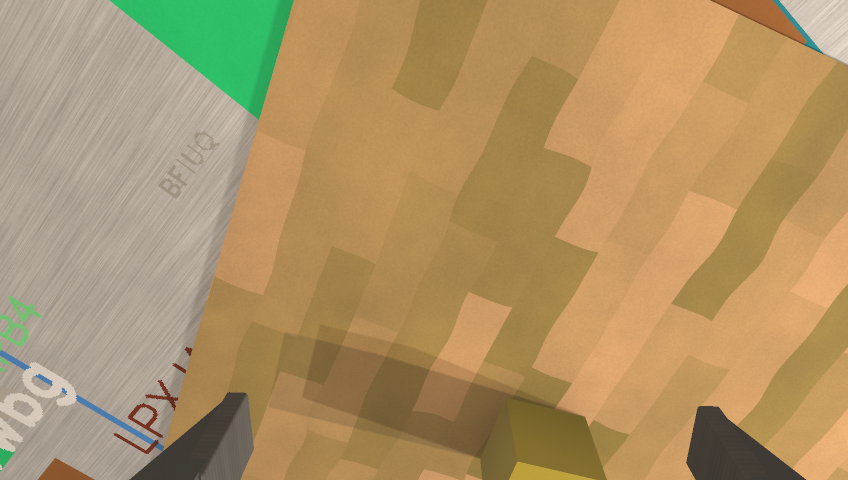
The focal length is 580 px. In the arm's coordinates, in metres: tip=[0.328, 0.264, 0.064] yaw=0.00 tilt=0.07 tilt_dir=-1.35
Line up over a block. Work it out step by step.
Block: at (540, 446)
Where the gripper would land: (456, 266)
Error right in the picture ≈ 0.032 m
Error up in the picture ≈ -0.063 m
Picture right, in the arm's axes = (cos(yaw), sin(yaw)) = (cos(0.00), sin(0.00)) = (1.000, 0.000)
Picture up, in the arm's axes = (-sin(yaw), cos(yaw)) = (0.000, 1.000)
Move = error right * picture right + error up * picture up = 0.032 * (1.000, 0.000) + (-0.063) * (0.000, 1.000) = (0.032, -0.063) m
New position = tip + move = (0.328, 0.264) + (0.032, -0.063) = (0.360, 0.201) m
Length of the move = sqrt(0.032^2 + (-0.063)^2) = 0.071 m
Lined up before the move (within 0.02 m)? 0.071 >= 0.02, so no
